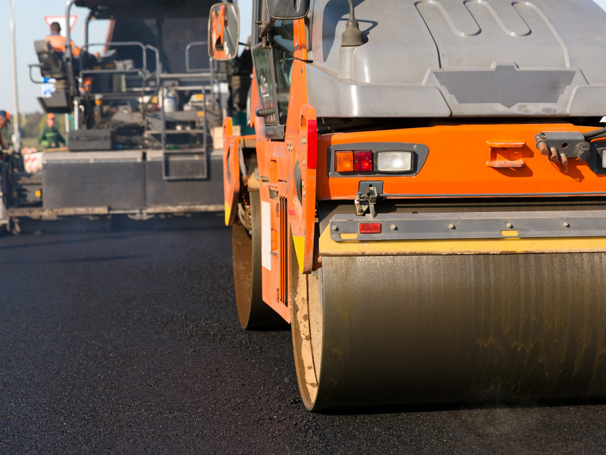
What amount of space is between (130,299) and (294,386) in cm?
282

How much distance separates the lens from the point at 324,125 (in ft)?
12.2

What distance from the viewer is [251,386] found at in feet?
14.0

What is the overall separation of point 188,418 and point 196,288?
3.46 m

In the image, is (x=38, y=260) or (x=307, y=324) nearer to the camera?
(x=307, y=324)

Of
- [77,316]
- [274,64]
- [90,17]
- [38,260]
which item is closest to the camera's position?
[274,64]

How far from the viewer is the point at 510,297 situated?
3.33 meters

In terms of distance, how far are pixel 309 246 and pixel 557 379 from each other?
47.3 inches

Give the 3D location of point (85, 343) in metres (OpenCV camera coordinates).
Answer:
(-1.40, 0.75, 5.28)

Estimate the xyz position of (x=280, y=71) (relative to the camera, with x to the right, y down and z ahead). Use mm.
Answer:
(-128, -874, 4603)

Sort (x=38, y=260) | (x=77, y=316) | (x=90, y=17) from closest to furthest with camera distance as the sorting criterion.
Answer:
(x=77, y=316), (x=38, y=260), (x=90, y=17)

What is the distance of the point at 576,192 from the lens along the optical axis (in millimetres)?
3386

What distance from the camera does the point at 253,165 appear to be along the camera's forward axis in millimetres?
5479

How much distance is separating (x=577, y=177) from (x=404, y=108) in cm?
77

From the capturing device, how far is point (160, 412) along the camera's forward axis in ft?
12.6

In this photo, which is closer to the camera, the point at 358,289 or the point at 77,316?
the point at 358,289

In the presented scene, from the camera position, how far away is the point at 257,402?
13.1 ft

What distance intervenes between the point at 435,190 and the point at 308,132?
58 centimetres

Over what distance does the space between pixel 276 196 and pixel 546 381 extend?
1664mm

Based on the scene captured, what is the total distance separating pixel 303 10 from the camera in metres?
3.50

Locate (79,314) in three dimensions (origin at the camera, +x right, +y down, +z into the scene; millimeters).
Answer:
(-1680, 655, 6181)

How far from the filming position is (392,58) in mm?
3550

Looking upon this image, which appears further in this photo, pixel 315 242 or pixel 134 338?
pixel 134 338
